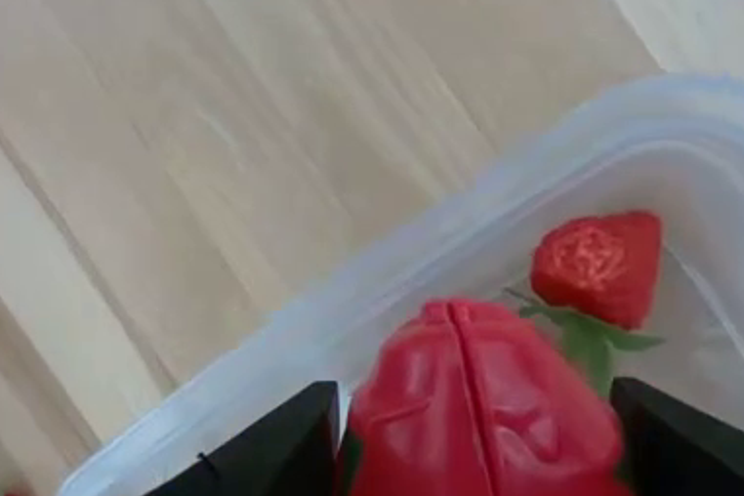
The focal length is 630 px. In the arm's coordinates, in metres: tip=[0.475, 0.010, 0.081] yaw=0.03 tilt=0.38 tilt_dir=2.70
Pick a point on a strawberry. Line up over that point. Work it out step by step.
Strawberry: pixel (598, 254)
Spot straight below the gripper: (473, 405)
Gap right in the image ~ 0.017 m
Gap up in the image ~ 0.022 m
Image right, in the arm's axes = (cos(yaw), sin(yaw)) = (cos(0.03), sin(0.03)) = (1.000, 0.030)
Image up, in the arm's axes = (-sin(yaw), cos(yaw)) = (-0.030, 1.000)
Move = gap right * image right + gap up * image up = 0.017 * (1.000, 0.030) + 0.022 * (-0.030, 1.000) = (0.016, 0.023) m
Target = tip + move = (0.475, 0.010) + (0.016, 0.023) = (0.491, 0.033) m
Length of the move = sqrt(0.016**2 + 0.023**2) = 0.028 m
Lined up before moving (within 0.02 m)? 0.028 >= 0.02, so no
